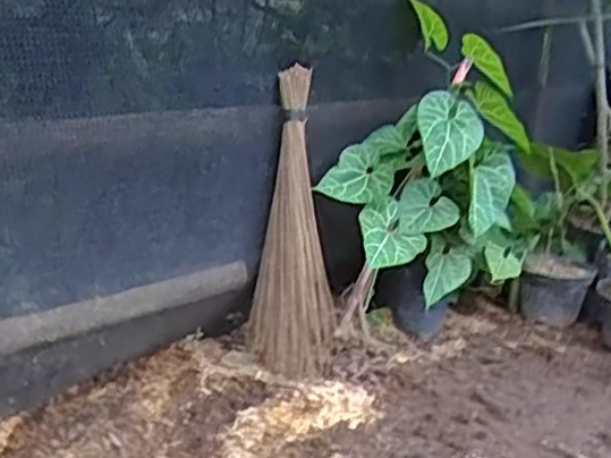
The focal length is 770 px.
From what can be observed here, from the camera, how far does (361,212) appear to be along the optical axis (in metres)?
1.537

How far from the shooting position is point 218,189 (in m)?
1.321

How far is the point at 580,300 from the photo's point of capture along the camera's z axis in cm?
193.1

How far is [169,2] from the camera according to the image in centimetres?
112.9

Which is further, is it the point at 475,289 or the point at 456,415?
the point at 475,289

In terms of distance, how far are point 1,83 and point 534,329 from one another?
4.658 ft

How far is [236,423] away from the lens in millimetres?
1309

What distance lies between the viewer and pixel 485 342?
5.973ft

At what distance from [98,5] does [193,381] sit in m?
0.710

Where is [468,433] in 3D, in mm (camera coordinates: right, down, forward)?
(298, 374, 1405)

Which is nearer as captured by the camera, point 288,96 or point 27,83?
point 27,83

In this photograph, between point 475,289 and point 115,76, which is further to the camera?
point 475,289

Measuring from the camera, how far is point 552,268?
2059mm

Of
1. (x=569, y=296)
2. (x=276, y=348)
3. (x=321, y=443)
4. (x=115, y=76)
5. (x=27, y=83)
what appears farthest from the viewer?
(x=569, y=296)

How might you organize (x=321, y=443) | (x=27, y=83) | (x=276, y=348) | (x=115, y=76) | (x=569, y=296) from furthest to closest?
(x=569, y=296), (x=276, y=348), (x=321, y=443), (x=115, y=76), (x=27, y=83)

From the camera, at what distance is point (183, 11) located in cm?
116.1

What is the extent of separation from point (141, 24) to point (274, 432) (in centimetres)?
69.2

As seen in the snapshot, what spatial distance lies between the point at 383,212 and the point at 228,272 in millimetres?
355

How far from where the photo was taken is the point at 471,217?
1.720m

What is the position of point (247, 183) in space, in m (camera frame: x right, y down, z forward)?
(-0.105, -0.083, 1.390)

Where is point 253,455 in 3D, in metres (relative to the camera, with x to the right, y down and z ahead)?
(-0.084, 0.364, 1.231)

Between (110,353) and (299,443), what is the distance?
361 millimetres

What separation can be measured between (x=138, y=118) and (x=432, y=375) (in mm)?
817
